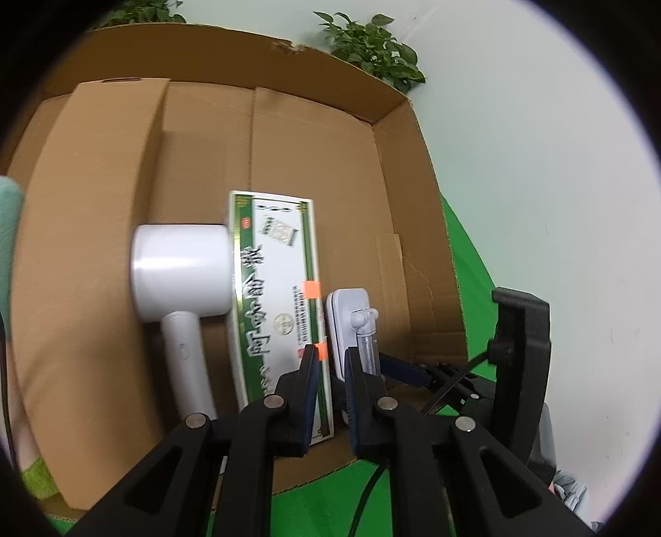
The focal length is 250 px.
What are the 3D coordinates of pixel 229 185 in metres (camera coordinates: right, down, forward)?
(-0.085, -0.083, 0.184)

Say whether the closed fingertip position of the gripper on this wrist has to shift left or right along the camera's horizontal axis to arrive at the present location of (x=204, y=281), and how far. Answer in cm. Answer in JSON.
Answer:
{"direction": "left", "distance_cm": 6.7}

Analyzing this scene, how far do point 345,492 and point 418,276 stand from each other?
236 mm

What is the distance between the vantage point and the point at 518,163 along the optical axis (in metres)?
0.463

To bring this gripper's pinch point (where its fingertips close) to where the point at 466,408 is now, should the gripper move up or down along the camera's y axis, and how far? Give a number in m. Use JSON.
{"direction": "down", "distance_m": 0.051}

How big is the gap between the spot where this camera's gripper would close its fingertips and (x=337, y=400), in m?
0.065

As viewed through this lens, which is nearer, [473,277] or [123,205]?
[123,205]

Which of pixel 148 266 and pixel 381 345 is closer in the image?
pixel 148 266

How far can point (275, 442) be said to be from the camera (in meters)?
0.064

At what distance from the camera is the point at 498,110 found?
0.465 meters

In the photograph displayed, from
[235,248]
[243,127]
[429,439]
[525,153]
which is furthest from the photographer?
[525,153]

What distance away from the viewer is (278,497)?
151 mm

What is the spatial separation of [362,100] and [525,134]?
1.682ft

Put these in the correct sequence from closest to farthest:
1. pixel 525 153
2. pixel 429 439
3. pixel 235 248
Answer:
1. pixel 429 439
2. pixel 235 248
3. pixel 525 153

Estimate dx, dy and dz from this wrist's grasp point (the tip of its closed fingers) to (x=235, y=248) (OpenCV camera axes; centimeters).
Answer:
(-5.9, -5.8, 1.3)

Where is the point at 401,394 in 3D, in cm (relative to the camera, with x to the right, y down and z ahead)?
(6.6, 10.4, 22.5)

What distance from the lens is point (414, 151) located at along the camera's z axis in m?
0.258

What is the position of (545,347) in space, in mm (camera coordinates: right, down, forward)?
(100, 29, 86)

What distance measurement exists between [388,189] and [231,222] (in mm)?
213

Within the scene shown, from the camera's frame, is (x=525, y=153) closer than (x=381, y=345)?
No

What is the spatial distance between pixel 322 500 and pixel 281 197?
0.822 ft

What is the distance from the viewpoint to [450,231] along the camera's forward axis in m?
0.556

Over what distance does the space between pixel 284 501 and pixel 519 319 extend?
0.701 ft

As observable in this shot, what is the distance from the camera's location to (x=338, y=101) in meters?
0.250

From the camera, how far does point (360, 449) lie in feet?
0.210

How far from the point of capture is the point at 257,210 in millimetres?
155

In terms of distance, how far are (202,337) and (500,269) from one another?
2.168 feet
